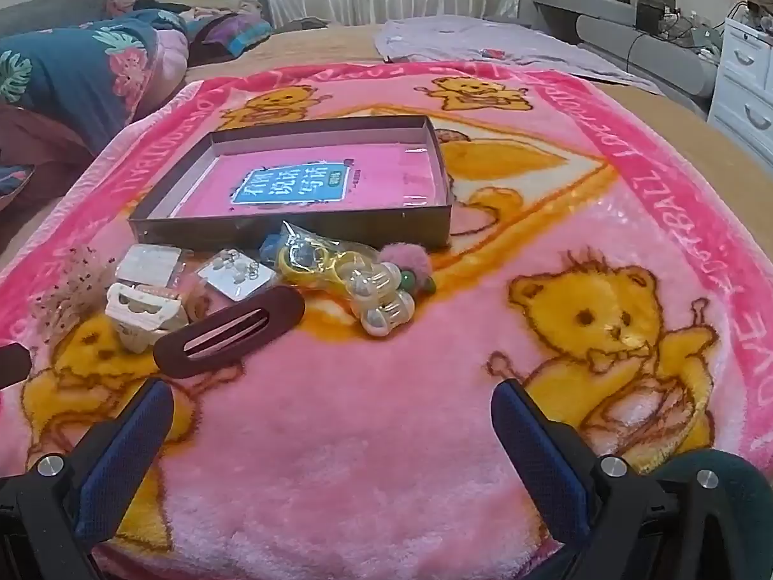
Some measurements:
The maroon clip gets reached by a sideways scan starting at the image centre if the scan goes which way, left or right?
Left
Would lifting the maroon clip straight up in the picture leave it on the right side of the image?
No
